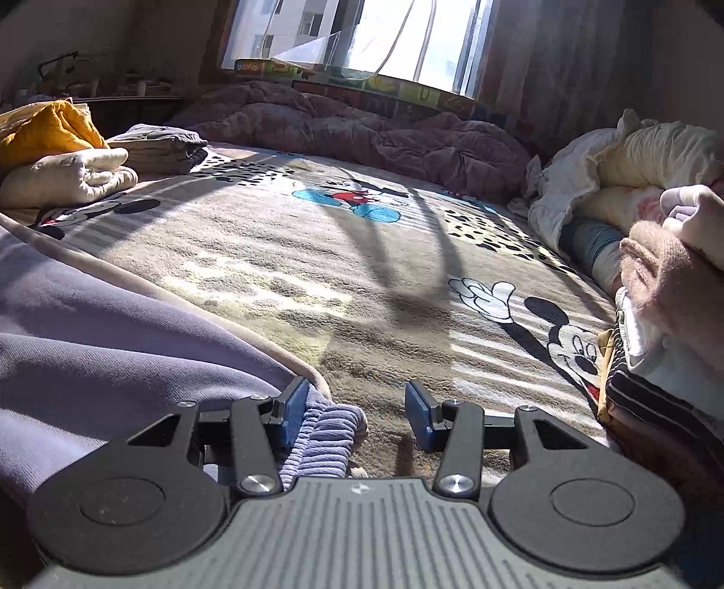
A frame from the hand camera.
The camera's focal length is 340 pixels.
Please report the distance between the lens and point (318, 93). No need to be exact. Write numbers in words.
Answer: one thousand three hundred fifty-two millimetres
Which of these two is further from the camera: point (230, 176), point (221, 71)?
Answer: point (221, 71)
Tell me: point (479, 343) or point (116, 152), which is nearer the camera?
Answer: point (479, 343)
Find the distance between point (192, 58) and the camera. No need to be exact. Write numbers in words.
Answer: one thousand three hundred twenty-five millimetres
